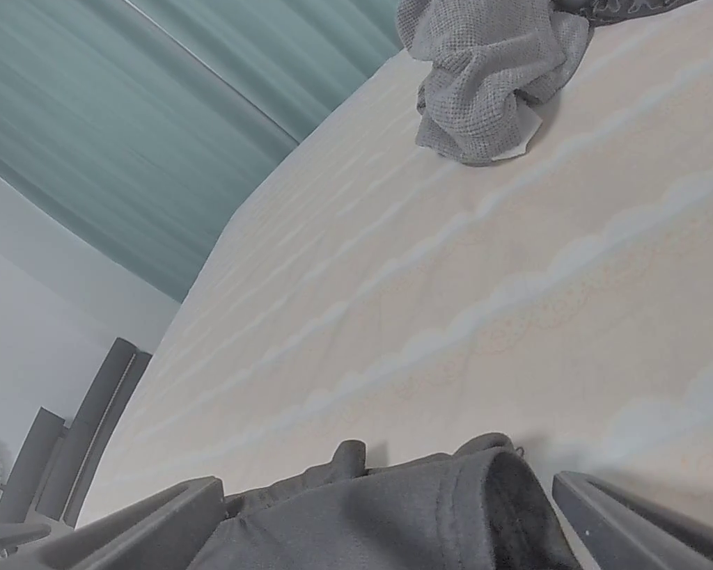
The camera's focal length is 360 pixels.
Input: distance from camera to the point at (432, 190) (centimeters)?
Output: 27.1cm
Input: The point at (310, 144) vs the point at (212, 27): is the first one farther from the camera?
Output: No
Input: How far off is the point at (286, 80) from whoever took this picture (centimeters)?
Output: 137.9cm
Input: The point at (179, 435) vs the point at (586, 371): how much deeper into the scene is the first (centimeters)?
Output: 29.1cm
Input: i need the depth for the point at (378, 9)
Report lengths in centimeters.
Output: 113.9cm
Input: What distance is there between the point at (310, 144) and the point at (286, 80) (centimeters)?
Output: 57.2cm
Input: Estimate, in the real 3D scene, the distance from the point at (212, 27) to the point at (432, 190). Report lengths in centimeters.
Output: 151.1cm
